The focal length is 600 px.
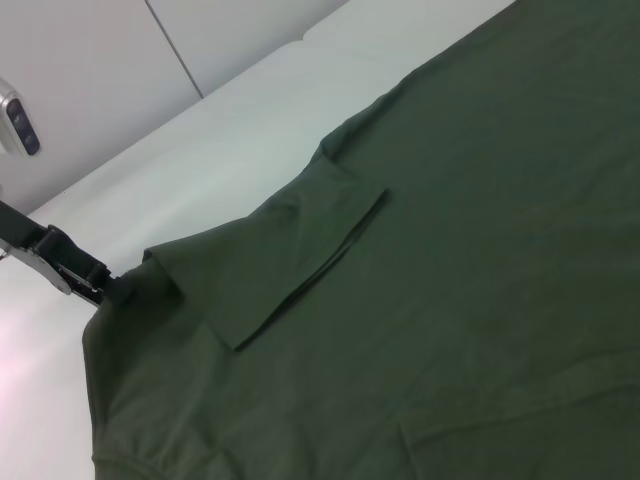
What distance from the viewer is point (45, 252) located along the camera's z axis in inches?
18.74

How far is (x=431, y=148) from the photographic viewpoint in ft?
1.764

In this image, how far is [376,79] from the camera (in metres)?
0.692

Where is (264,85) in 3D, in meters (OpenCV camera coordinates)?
(-0.082, -0.208, 0.811)

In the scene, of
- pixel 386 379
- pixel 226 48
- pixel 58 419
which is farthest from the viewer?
pixel 226 48

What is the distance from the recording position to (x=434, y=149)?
21.06 inches

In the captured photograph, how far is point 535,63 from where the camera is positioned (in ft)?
1.881

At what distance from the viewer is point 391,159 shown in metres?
0.552

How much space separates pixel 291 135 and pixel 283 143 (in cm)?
1.4

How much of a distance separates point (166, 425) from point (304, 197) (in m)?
0.226

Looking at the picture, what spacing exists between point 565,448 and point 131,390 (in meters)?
0.308

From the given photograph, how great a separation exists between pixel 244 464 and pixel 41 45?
2.035 feet

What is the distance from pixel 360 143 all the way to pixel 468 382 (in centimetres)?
30.9

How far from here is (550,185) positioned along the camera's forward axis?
1.448ft

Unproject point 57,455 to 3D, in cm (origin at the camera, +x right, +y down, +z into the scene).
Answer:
(-19.5, 15.6, 44.5)

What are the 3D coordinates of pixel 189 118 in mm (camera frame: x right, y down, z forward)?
(-187, -168, 831)

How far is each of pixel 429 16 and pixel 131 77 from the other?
40.1cm

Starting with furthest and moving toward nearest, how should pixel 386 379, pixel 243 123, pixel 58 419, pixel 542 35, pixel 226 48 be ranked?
pixel 226 48
pixel 243 123
pixel 542 35
pixel 58 419
pixel 386 379

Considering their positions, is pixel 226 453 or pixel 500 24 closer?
pixel 226 453

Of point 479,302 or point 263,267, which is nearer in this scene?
point 479,302

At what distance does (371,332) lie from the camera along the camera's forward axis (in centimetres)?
40.5

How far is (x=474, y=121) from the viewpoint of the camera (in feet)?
1.781

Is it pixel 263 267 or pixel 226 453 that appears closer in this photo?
pixel 226 453
